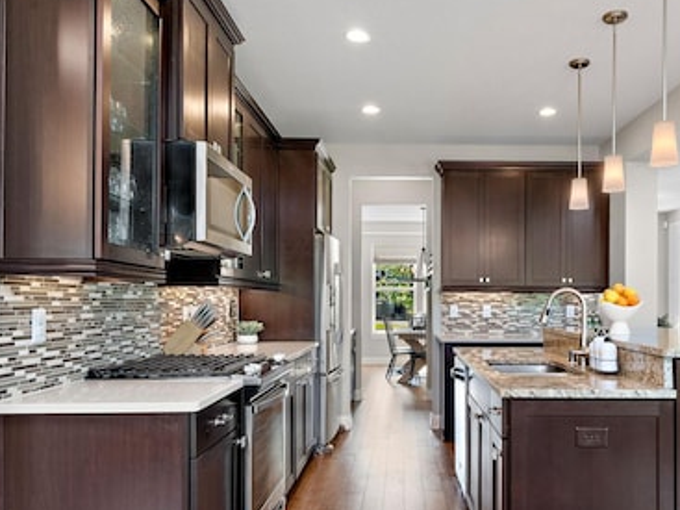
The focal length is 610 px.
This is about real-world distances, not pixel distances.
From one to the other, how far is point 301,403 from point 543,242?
2746 mm

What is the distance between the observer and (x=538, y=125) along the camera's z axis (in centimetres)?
503

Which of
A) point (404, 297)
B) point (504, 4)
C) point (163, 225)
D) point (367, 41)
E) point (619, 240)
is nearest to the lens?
point (163, 225)

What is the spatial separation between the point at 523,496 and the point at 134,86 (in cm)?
207

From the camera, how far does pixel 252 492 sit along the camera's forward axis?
2586 millimetres

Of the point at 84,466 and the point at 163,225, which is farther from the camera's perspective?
the point at 163,225

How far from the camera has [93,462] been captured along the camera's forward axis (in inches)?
79.2

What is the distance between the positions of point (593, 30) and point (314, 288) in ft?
8.60

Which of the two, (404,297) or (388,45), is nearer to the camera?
(388,45)

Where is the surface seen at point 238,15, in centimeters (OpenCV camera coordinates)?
(-52, -125, 334)

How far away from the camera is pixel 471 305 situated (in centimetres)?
571

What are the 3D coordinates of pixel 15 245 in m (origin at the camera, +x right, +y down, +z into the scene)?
(-1.00, -0.03, 2.05)

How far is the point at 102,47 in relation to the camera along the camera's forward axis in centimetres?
206

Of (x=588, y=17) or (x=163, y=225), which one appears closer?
(x=163, y=225)

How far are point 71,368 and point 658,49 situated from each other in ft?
11.3

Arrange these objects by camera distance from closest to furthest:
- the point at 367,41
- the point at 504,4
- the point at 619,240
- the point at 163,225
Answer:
the point at 163,225 < the point at 504,4 < the point at 367,41 < the point at 619,240

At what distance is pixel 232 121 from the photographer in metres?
3.29

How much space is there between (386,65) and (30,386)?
8.89 feet

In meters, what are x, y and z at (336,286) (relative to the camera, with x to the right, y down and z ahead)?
(-0.01, 0.27, 5.13)

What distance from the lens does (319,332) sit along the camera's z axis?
4.67m

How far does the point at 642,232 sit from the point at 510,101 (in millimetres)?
1726

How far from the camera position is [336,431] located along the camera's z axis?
16.7 ft

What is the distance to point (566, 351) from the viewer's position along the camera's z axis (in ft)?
10.7
